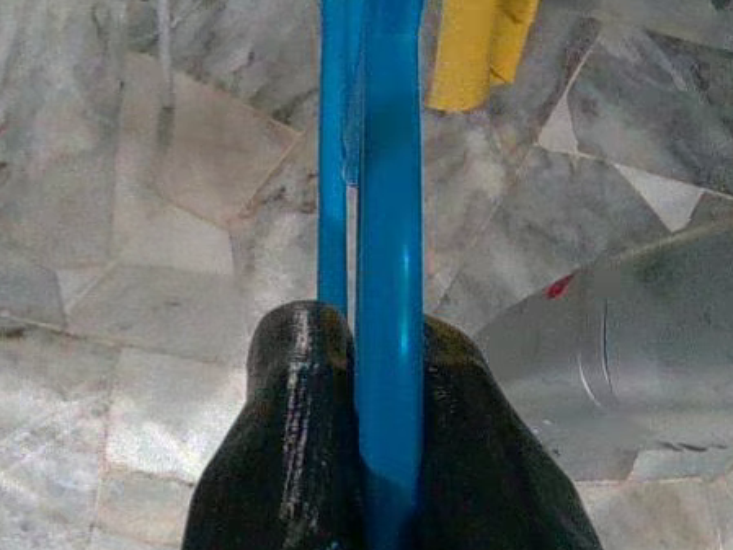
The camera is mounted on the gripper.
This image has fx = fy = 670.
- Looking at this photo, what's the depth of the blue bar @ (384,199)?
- About 72 mm.
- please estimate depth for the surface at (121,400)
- About 789 mm.
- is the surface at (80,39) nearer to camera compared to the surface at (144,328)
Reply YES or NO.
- NO.
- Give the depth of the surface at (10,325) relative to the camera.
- About 814 mm.
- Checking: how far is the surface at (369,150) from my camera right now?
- About 74 mm.
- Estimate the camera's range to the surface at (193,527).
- About 61 mm.
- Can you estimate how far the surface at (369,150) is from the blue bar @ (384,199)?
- About 6 mm.
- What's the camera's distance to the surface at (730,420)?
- About 270 mm.
